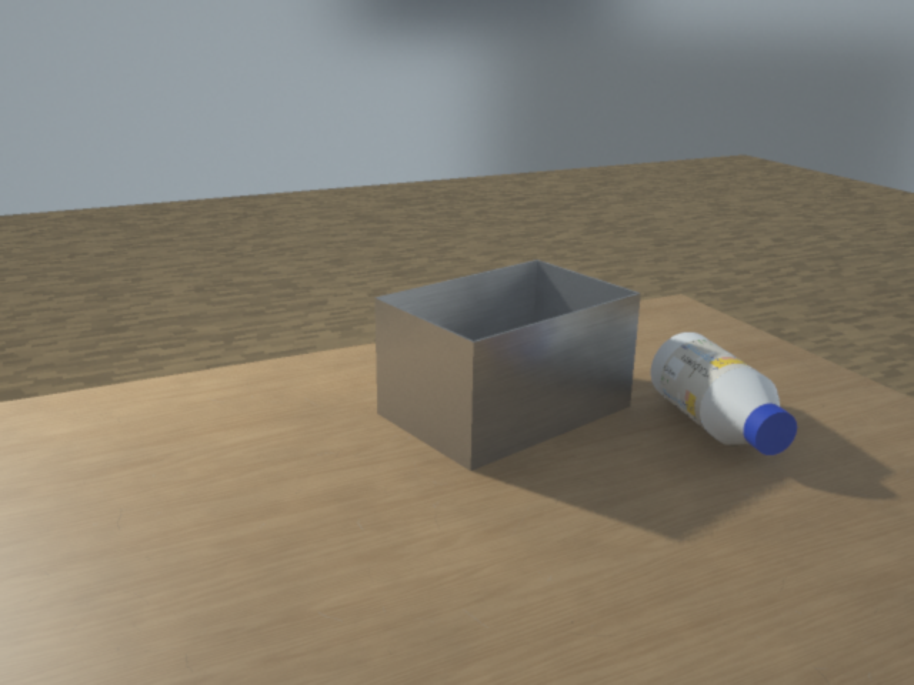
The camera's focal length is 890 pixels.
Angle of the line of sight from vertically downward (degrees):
68
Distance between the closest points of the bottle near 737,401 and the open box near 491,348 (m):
0.016
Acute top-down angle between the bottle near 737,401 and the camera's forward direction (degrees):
17
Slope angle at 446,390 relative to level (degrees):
90
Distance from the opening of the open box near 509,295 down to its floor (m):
0.085
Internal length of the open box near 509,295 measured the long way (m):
0.148
